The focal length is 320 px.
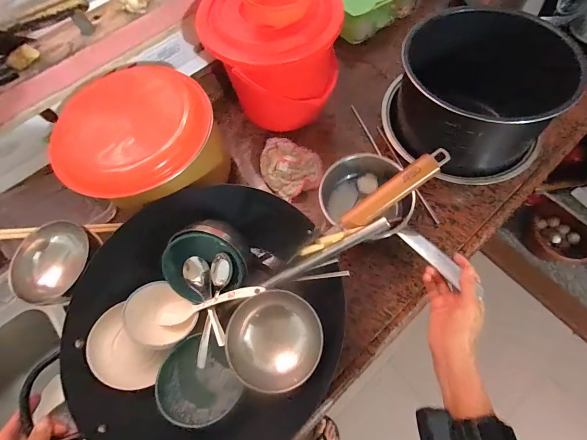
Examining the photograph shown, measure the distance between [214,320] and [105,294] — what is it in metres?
0.156

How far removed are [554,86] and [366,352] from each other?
1.868 ft

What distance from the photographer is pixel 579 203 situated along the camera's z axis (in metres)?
0.848

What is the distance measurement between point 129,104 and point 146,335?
13.57 inches

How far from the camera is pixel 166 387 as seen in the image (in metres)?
0.452

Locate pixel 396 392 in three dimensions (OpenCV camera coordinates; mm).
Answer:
(327, 536, 1008)

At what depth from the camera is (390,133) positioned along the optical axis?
1.855 feet

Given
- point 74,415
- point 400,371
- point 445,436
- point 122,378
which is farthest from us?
point 400,371

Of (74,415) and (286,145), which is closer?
(74,415)

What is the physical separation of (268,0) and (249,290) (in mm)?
425

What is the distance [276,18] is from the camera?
1.551 feet

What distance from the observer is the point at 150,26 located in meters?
0.508

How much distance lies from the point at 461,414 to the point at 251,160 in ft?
1.665

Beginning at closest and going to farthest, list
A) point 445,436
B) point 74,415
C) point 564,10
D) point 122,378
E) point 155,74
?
point 445,436, point 74,415, point 122,378, point 155,74, point 564,10

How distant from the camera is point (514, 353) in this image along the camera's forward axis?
1.432m

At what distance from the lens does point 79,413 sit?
418 mm

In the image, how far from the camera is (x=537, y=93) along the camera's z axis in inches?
21.77

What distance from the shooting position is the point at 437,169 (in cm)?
42.7

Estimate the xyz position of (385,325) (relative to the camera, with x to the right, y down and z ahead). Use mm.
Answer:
(146, 165, 503)

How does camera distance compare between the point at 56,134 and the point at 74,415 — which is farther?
the point at 56,134

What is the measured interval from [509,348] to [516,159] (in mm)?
1348

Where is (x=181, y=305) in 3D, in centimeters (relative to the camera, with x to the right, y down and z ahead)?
(-16.9, 12.9, 50.9)

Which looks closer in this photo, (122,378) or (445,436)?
(445,436)
